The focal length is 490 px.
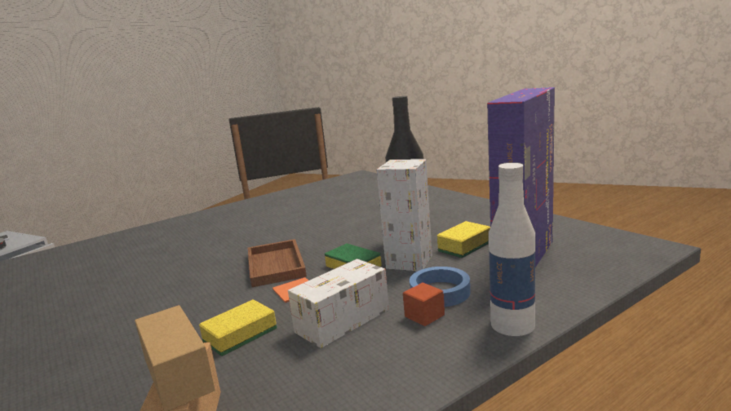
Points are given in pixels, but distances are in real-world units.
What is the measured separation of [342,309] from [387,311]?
0.310ft

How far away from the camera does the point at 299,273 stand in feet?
3.009

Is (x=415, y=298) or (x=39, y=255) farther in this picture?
(x=39, y=255)

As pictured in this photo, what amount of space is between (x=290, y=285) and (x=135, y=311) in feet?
0.879

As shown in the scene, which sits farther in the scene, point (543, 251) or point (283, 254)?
point (283, 254)

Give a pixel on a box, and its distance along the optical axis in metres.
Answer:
(338, 302), 0.699 metres

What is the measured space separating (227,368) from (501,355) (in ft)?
1.194

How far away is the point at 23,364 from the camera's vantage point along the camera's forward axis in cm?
72.8

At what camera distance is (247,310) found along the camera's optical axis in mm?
752

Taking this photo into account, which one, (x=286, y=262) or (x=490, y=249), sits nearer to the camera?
(x=490, y=249)

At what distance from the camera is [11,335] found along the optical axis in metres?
0.816

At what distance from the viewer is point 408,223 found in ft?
2.870

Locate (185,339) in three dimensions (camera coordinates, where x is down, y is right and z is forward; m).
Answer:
(0.137, -0.183, 0.503)

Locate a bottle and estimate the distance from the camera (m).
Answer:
(511, 258), 0.639 m

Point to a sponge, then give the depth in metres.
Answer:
[350, 255], 0.926 metres

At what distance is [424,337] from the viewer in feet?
2.267

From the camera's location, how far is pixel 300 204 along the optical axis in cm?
139.4

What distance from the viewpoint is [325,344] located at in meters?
0.694

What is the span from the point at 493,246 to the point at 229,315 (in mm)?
400

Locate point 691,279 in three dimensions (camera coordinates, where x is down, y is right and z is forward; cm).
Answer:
(31.9, 140.8, 213.2)
